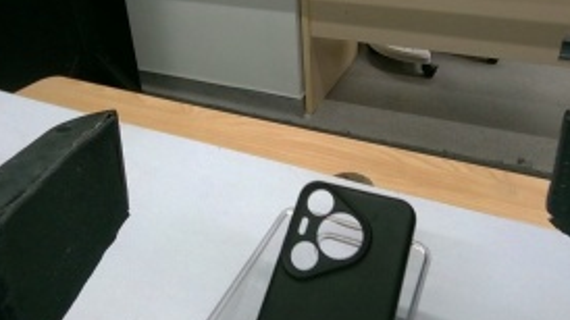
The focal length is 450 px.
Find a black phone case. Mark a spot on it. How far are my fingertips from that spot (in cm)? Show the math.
Where the fingertips would meet: pixel (331, 131), depth ≈ 11.2 cm
Black phone case: pixel (329, 306), depth ≈ 25.9 cm
Ahead = object depth - fingertip depth = 25.9 - 11.2 = 14.7 cm
Right of the fingertips ≈ 1.1 cm
Down from the fingertips ≈ 11.2 cm
Distance = √(ahead² + right² + down²) = √(14.7² + 1.1² + 11.2²) = 18.5 cm
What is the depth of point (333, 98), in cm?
185.5
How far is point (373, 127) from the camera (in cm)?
165.8
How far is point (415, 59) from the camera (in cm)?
197.2
